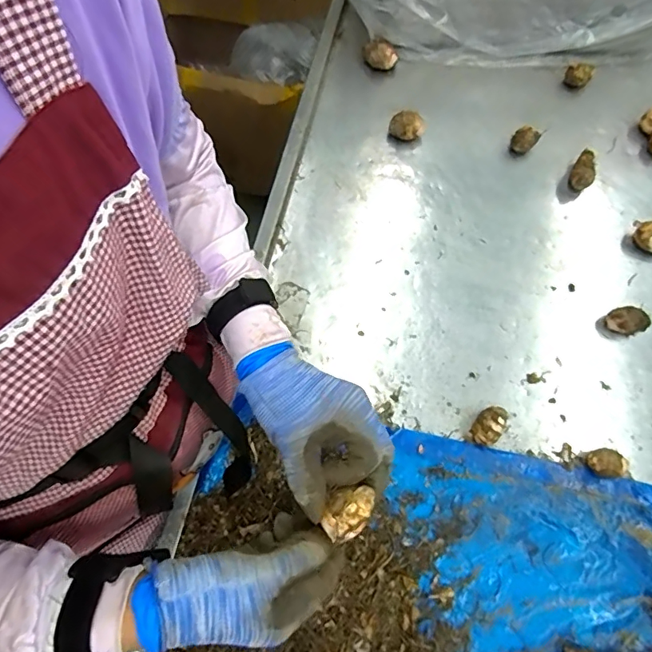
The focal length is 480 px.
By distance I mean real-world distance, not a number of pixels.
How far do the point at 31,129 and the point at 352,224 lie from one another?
0.50 metres

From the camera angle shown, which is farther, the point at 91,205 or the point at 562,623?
the point at 562,623

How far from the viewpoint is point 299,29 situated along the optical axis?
119.8 cm

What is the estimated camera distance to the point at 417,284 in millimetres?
650

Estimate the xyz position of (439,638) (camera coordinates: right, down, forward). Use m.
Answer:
(0.122, 0.334, 0.516)

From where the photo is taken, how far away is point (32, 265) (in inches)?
8.60

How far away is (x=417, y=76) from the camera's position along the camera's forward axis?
75.1 centimetres

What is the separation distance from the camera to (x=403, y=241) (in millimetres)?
668

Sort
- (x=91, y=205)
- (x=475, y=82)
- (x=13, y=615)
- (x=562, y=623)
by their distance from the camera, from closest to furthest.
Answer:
(x=91, y=205), (x=13, y=615), (x=562, y=623), (x=475, y=82)

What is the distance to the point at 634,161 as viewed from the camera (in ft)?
2.28

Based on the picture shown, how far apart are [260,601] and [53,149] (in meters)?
0.30

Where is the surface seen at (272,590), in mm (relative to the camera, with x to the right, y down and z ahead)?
(-37, 184, 337)

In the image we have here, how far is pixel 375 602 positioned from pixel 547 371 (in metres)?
0.34

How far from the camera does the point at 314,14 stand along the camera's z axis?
1.28 metres

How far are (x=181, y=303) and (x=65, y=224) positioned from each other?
0.10 m

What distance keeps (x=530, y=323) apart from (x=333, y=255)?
0.28m

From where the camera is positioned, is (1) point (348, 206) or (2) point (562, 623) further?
(1) point (348, 206)

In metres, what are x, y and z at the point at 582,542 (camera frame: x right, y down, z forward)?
(0.292, 0.247, 0.549)

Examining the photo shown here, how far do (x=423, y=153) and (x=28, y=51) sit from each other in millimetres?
584

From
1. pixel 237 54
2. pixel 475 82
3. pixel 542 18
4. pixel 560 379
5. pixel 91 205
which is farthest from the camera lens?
pixel 237 54

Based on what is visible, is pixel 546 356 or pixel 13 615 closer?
pixel 13 615

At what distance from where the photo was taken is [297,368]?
39.5 centimetres

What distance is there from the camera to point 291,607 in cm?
34.9
